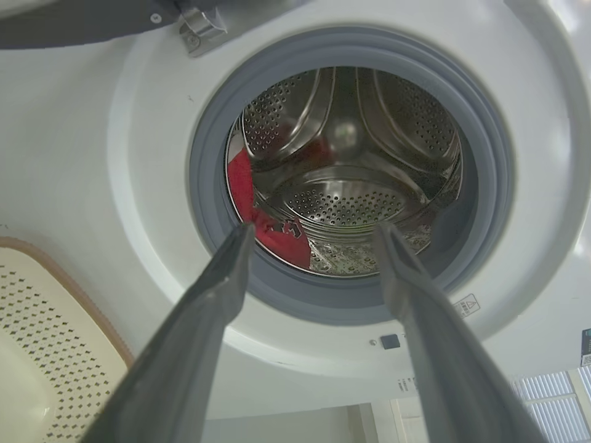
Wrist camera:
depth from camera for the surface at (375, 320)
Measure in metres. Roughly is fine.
0.39 metres

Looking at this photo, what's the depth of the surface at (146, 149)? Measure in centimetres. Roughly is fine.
34 centimetres

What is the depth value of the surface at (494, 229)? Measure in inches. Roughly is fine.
12 inches

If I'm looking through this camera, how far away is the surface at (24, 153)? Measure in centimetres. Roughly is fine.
35 centimetres

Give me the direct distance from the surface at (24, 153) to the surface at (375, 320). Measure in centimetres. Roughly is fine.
46 centimetres

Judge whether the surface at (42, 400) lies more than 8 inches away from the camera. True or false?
true

